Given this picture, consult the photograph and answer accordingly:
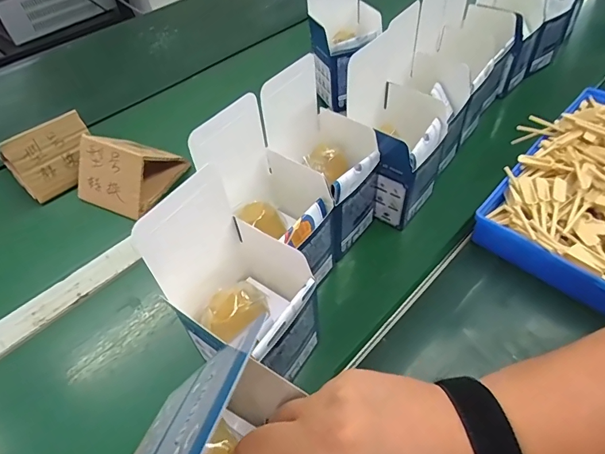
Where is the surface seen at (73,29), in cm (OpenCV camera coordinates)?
(-101.0, -87.5, 178.3)

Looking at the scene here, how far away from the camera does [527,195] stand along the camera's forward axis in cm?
42.8

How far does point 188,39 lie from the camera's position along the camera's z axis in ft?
2.60

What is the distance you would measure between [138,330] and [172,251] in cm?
16.5

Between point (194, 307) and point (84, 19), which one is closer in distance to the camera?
point (194, 307)

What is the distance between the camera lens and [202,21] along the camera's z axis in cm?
83.4

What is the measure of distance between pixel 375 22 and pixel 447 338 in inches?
17.34

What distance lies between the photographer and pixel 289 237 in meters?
0.35

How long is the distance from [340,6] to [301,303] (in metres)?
0.48

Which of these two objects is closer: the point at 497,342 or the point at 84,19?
the point at 497,342

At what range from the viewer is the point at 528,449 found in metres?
0.19

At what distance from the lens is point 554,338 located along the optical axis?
0.37 m

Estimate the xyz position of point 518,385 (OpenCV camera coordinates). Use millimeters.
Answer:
(112, 82, 210)

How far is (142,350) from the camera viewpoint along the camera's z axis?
394mm

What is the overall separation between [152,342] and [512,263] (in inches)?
14.79

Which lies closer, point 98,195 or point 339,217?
point 339,217

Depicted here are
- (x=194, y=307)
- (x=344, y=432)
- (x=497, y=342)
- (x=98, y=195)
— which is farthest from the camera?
(x=98, y=195)

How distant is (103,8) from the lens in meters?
1.81

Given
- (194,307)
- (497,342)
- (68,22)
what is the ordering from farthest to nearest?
1. (68,22)
2. (497,342)
3. (194,307)

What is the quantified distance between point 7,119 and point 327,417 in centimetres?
77.2

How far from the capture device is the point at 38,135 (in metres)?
0.51

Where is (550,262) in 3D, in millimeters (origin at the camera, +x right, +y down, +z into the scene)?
(235, 34, 383)

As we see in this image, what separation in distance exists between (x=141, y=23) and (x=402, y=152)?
2.491 ft
